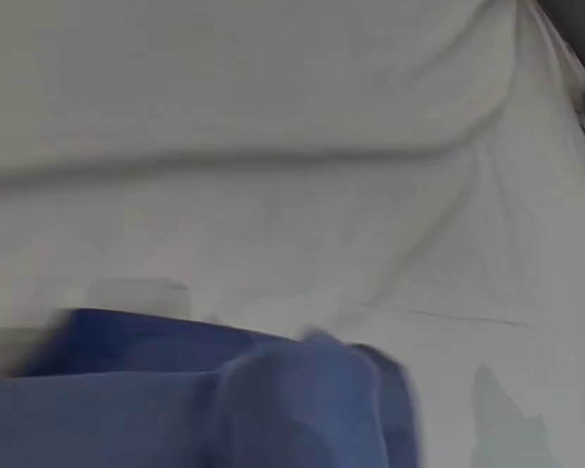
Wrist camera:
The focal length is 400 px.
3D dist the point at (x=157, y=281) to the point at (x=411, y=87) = 11 in.
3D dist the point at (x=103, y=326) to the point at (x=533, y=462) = 12 in.
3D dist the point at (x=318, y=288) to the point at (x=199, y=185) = 3 in.
